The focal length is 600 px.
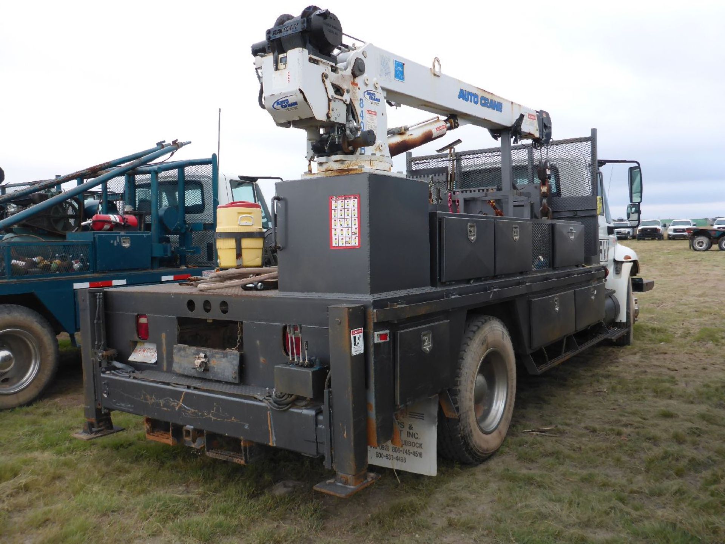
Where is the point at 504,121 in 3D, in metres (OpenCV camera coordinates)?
(1.47, -1.55, 6.24)

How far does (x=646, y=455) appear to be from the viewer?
414 centimetres

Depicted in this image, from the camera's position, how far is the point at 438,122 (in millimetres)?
5676

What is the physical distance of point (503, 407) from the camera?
434 centimetres

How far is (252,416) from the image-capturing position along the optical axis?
127 inches

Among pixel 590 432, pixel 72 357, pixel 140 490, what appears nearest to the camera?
pixel 140 490

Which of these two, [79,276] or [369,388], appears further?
[79,276]

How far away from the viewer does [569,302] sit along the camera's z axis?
5.47m

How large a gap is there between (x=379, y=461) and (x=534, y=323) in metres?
1.81

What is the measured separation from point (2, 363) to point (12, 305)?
526 millimetres

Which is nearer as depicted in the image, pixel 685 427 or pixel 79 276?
pixel 685 427

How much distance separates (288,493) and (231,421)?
64 cm

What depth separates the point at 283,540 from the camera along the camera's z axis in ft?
9.95

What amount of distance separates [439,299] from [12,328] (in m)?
4.03

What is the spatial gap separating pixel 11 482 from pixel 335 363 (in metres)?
2.33

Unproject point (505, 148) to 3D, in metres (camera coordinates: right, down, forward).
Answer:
(1.52, -1.32, 6.44)

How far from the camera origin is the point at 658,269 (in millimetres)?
19781

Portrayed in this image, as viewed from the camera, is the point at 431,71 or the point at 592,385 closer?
the point at 431,71

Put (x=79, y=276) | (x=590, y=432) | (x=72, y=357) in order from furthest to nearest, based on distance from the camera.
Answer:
(x=72, y=357)
(x=79, y=276)
(x=590, y=432)

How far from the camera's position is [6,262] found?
213 inches

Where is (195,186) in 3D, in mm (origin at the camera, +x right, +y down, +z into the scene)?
(-2019, -1033, 7281)

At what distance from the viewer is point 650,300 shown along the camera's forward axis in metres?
12.4

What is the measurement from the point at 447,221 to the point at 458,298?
0.47 metres
